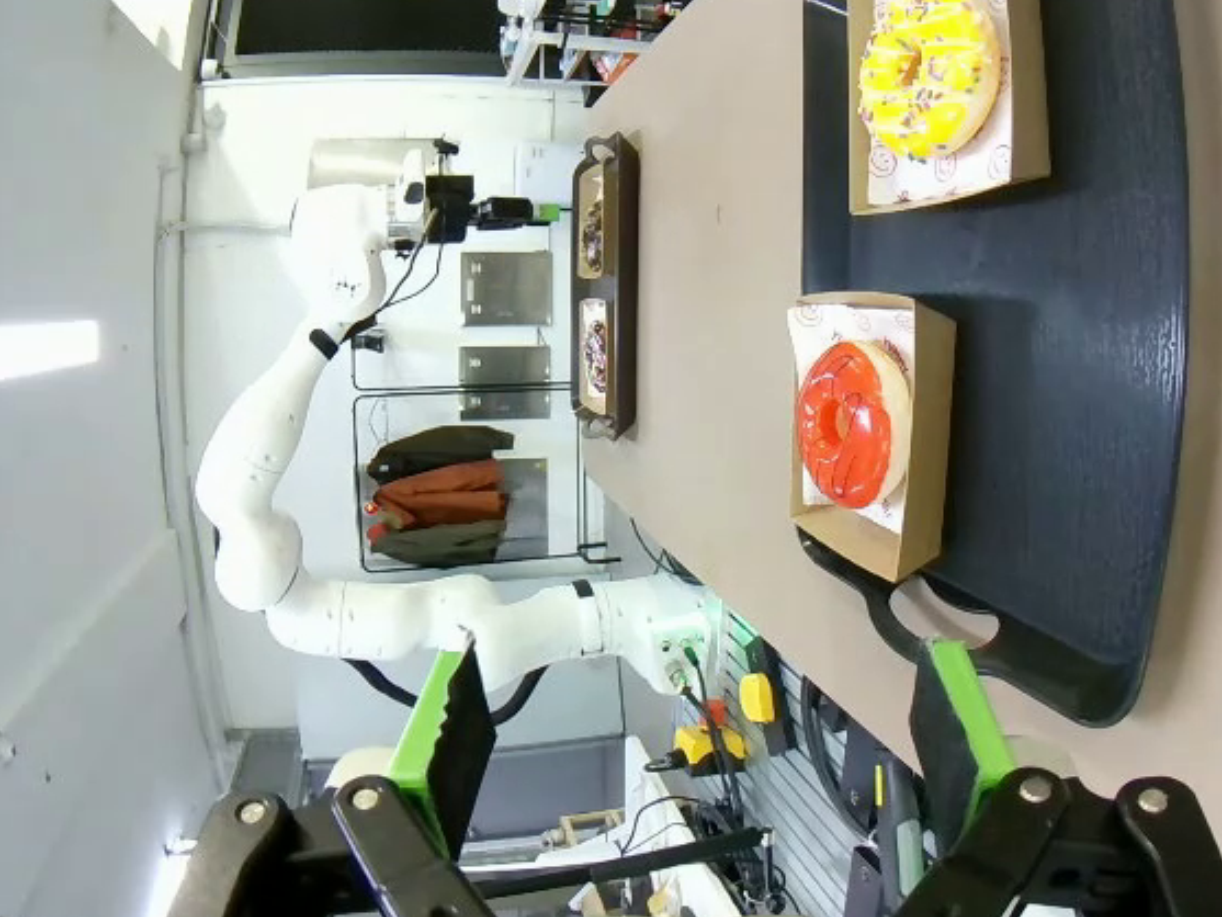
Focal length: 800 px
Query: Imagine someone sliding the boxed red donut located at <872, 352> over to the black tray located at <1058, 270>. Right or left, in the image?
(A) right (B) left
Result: A
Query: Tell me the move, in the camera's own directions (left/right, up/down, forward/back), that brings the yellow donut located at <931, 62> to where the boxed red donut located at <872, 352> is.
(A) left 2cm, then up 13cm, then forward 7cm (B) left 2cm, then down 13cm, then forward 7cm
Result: B
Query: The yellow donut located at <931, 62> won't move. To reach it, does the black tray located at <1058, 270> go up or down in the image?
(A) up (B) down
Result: A
